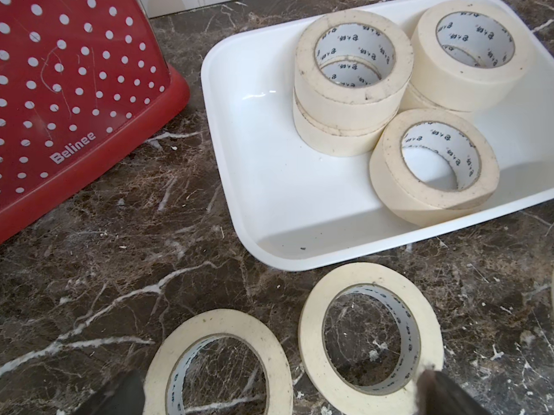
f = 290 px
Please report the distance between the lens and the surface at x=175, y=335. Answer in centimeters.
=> Around 23.2 centimeters.
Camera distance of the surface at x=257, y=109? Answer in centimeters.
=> Around 36.1 centimeters.
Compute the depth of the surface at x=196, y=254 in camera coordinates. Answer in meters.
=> Around 0.297 meters.
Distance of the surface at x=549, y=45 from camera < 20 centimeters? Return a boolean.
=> False
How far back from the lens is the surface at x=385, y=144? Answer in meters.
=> Around 0.290 meters.
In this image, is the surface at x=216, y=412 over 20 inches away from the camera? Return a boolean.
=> False
